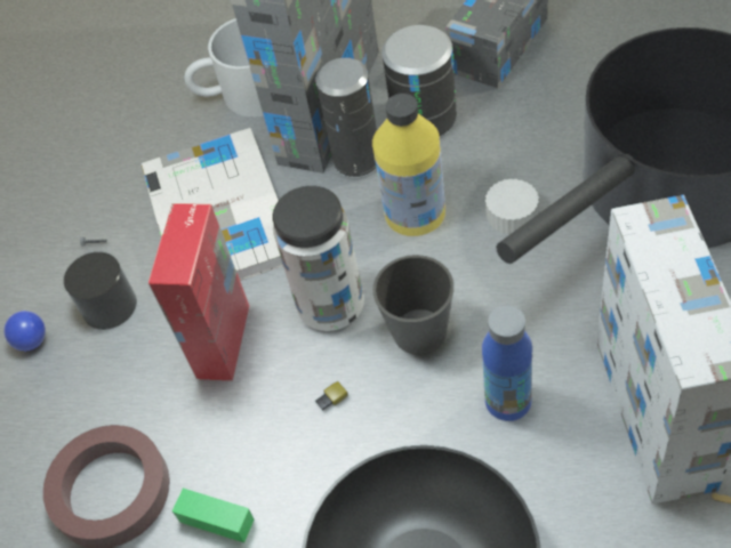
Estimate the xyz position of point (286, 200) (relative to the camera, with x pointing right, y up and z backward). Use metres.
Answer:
(-0.071, 0.066, -0.940)

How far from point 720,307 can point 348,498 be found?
34.9 cm

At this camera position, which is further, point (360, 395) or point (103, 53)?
point (103, 53)

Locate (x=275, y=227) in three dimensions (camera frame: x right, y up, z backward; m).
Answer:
(-0.079, 0.041, -0.925)

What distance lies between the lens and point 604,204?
3.452 feet

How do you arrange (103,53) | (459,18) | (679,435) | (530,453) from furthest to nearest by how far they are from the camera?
(103,53) > (459,18) > (530,453) > (679,435)

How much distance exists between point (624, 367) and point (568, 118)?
1.206ft

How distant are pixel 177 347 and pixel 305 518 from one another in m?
0.23

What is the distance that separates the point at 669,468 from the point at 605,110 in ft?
1.40

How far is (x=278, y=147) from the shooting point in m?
1.14

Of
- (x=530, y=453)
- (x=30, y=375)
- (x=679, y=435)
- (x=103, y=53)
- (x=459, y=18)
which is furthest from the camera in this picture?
(x=103, y=53)

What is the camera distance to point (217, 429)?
0.98m

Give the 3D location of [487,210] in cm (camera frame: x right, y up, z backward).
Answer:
(12.5, 6.5, -107.7)

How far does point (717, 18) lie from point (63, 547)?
91.9cm

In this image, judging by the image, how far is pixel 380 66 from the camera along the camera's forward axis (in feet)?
4.08

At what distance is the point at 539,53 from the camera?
4.017 feet

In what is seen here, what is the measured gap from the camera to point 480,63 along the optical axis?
118.1 centimetres

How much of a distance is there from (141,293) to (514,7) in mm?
519

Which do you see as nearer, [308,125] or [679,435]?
[679,435]

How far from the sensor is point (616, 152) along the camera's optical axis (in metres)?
0.97

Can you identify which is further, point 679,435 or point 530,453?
point 530,453

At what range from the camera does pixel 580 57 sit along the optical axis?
3.977 feet

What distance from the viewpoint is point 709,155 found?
1.10 meters
